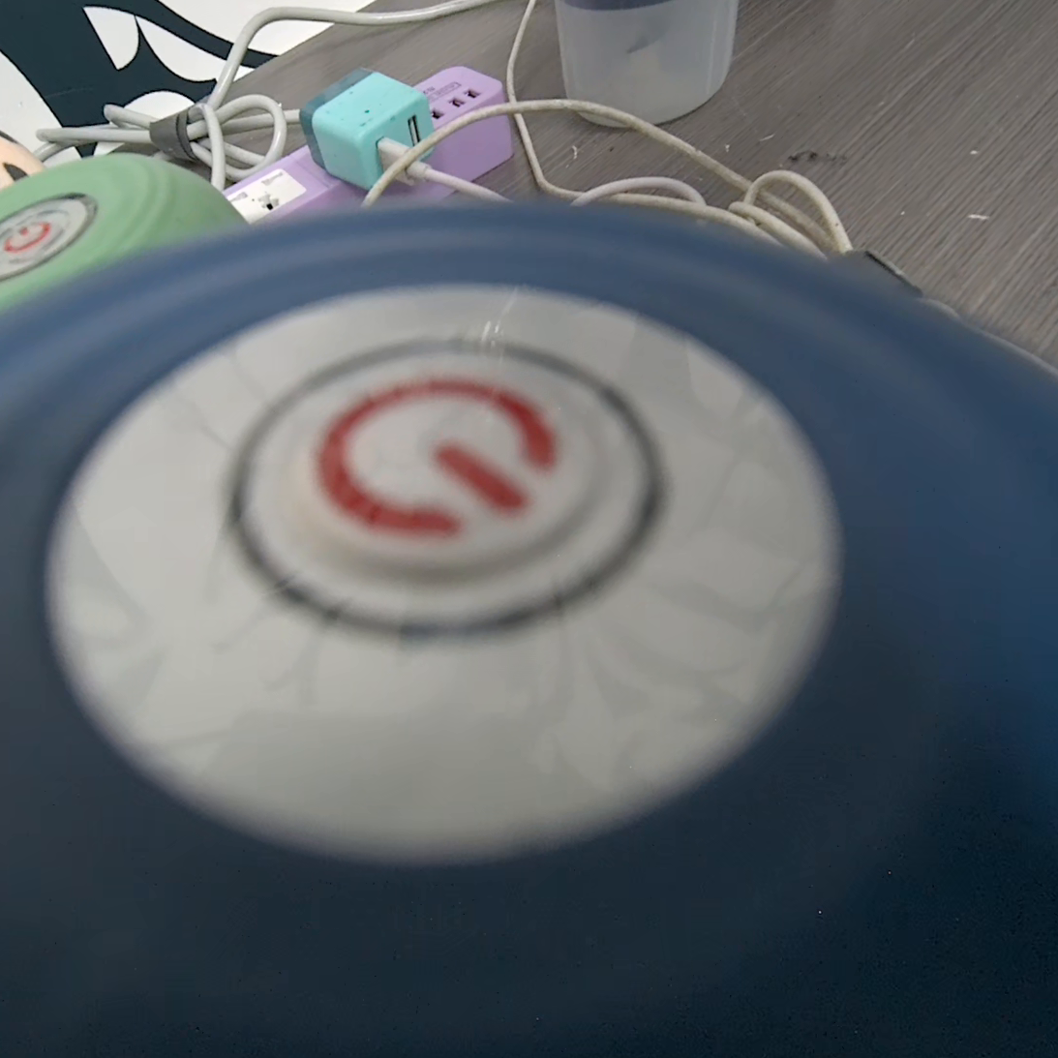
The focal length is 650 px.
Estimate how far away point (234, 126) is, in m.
0.40
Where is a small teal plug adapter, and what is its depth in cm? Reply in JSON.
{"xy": [369, 107], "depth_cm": 27.9}
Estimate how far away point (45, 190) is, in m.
0.14
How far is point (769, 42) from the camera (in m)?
0.35
